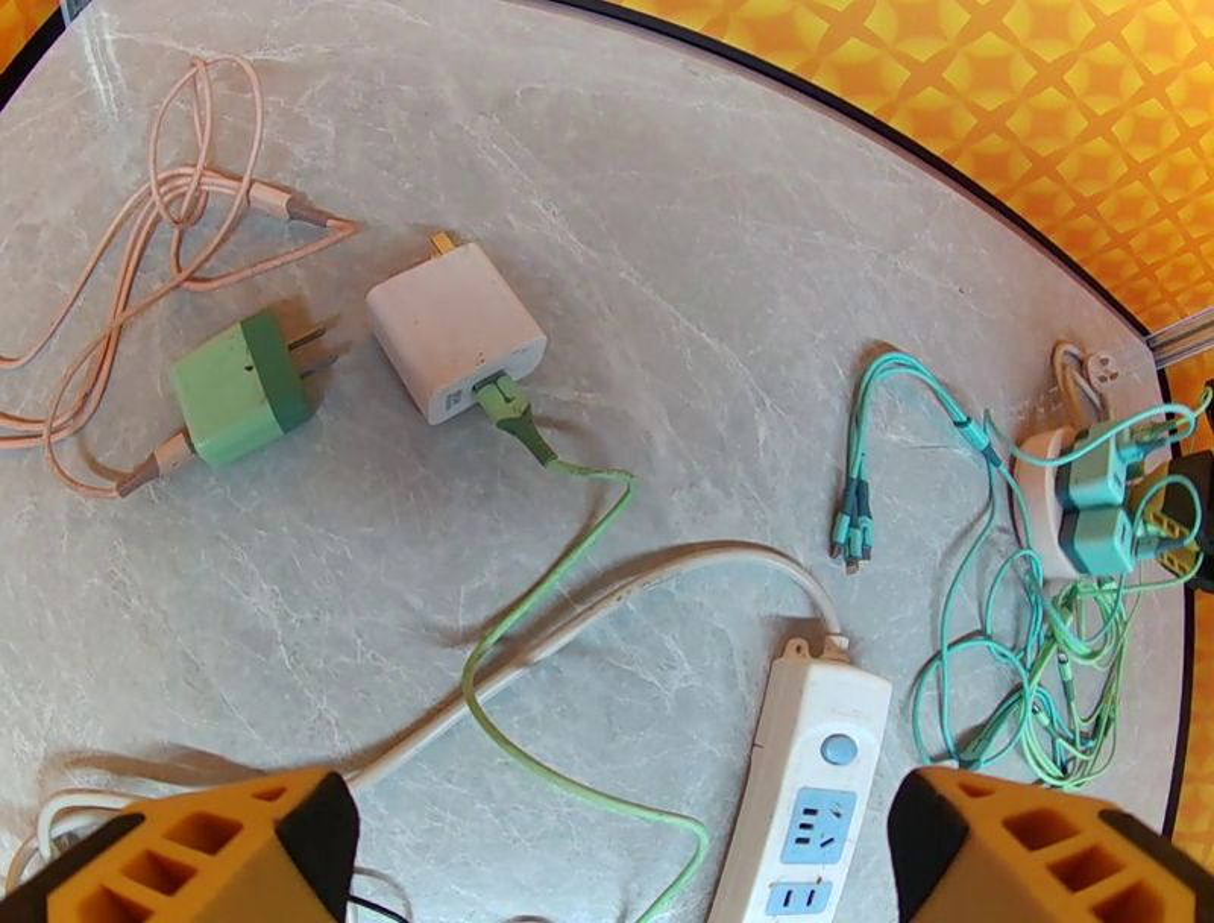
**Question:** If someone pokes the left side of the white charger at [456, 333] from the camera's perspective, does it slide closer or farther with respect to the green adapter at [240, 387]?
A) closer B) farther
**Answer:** B

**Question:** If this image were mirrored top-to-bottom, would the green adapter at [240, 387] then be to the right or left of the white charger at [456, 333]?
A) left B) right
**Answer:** A

